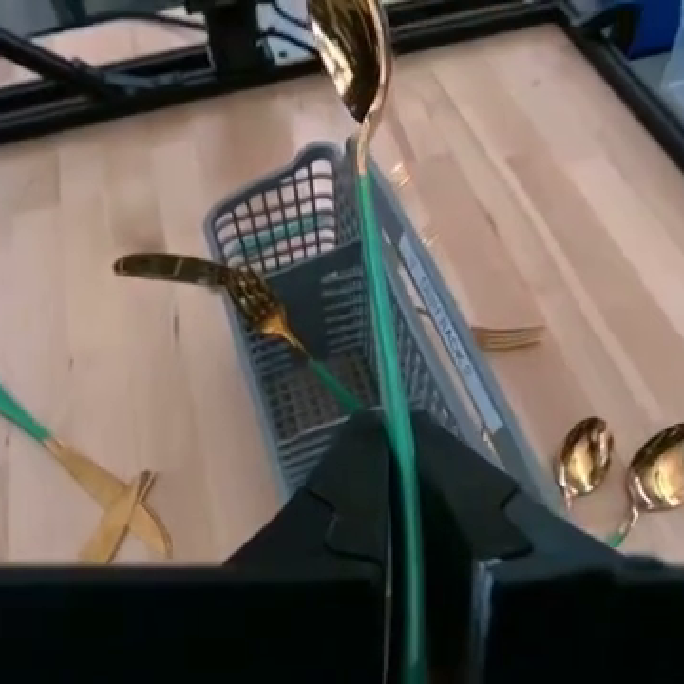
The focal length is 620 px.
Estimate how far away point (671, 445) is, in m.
0.413
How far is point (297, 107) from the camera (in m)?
0.657
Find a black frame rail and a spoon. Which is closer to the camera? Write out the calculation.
Black frame rail: pixel (29, 111), depth ≈ 66.2 cm
Spoon: pixel (671, 462), depth ≈ 41.1 cm
Depths: 41.1 < 66.2
Closer: spoon
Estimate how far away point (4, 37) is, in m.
0.574
